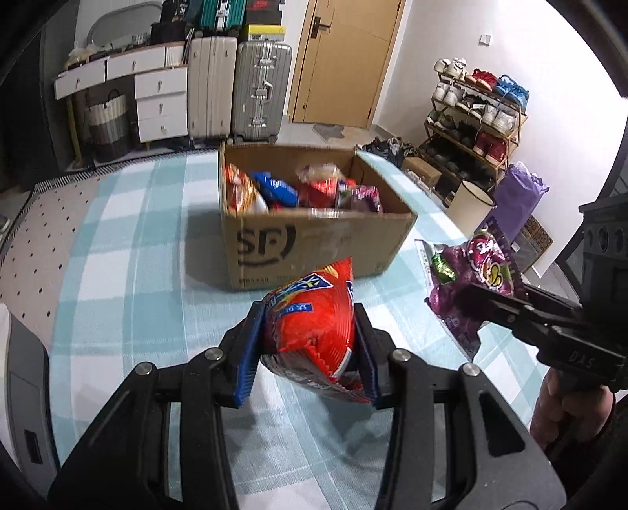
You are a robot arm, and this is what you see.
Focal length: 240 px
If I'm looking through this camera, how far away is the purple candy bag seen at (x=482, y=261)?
About 13.8 cm from the camera.
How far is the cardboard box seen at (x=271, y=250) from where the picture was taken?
21.7 cm from the camera.
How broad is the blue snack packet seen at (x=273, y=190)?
Roughly 2.9 cm.
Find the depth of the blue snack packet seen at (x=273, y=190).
Depth: 26.9 cm.
